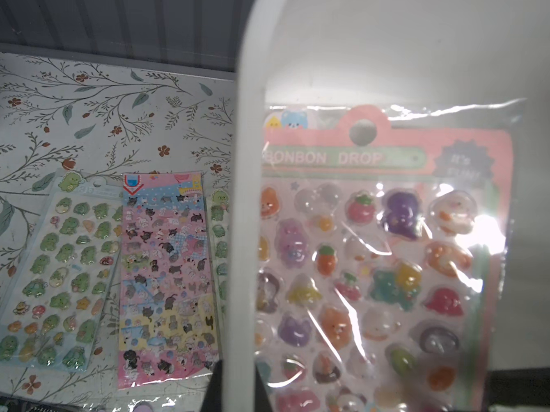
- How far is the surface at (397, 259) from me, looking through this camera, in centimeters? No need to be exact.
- Looks like 13cm.
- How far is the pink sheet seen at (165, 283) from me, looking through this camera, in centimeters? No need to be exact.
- Looks like 28cm.
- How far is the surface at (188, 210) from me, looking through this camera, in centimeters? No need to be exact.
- Looks like 32cm.
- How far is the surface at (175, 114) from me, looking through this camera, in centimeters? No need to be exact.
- Looks like 39cm.
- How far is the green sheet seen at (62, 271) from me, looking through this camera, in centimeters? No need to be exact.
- Looks like 25cm.
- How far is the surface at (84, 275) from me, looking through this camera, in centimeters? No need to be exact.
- Looks like 26cm.
